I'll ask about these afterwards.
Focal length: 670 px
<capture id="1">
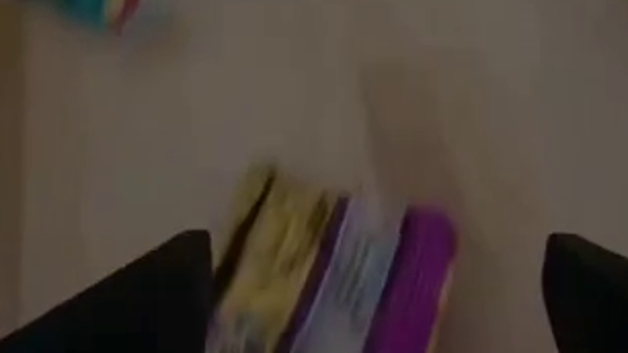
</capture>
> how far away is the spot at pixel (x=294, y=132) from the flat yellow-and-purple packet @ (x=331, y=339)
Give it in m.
0.067
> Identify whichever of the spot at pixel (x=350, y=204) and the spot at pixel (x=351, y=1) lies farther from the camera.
spot at pixel (x=351, y=1)
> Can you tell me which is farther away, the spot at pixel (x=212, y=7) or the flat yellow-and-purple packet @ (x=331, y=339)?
spot at pixel (x=212, y=7)
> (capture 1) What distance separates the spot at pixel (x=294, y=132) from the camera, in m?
0.215
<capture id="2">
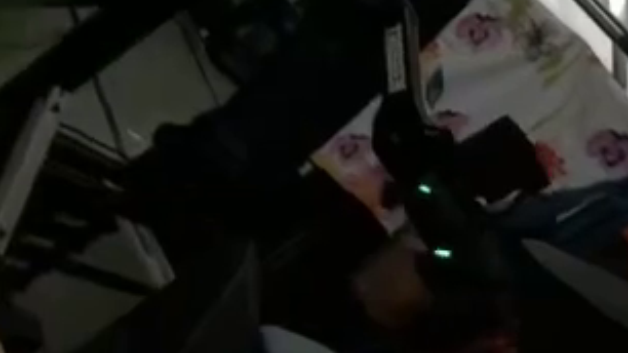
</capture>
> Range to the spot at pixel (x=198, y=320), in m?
0.073
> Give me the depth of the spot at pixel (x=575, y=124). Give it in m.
2.219
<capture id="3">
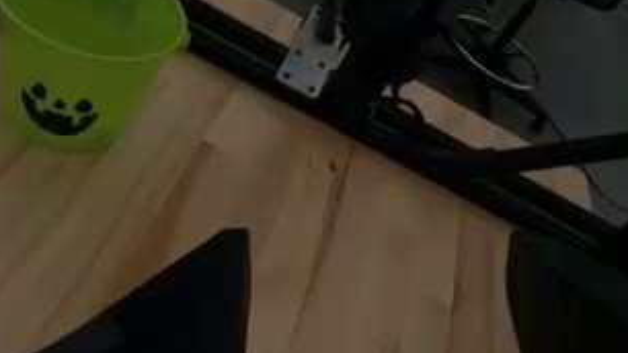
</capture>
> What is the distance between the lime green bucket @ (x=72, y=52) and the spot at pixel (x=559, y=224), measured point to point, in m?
0.587
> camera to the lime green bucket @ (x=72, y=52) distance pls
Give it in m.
0.469
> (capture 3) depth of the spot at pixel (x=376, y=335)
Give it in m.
0.570
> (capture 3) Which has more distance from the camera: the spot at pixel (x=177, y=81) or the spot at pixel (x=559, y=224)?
spot at pixel (x=559, y=224)
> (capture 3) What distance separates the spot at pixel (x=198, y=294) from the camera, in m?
0.080
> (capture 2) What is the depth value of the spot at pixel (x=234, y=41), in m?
5.609
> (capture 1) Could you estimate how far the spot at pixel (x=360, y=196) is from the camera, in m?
0.204
